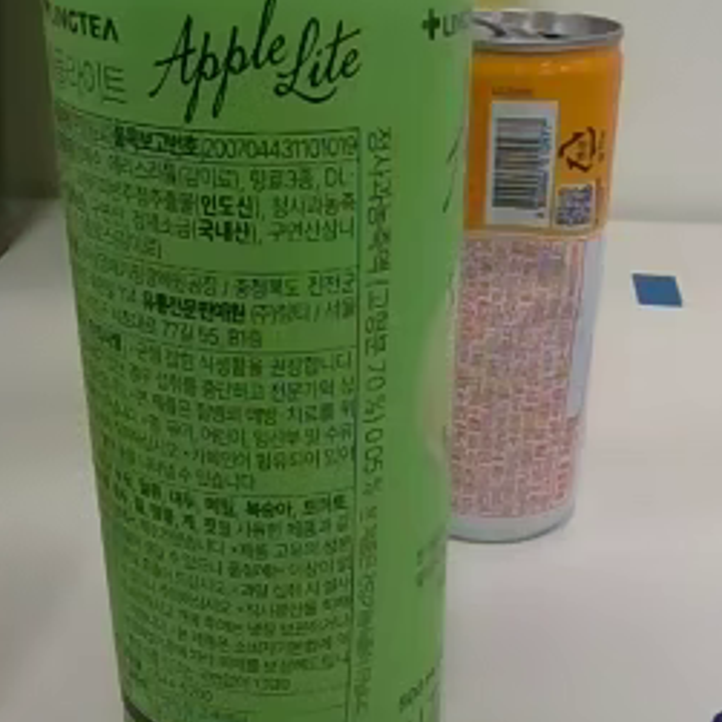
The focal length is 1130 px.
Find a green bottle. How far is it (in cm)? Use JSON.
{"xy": [257, 38], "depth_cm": 14.1}
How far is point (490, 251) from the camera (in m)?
0.27
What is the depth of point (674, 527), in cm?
32.1
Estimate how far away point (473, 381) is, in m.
0.29
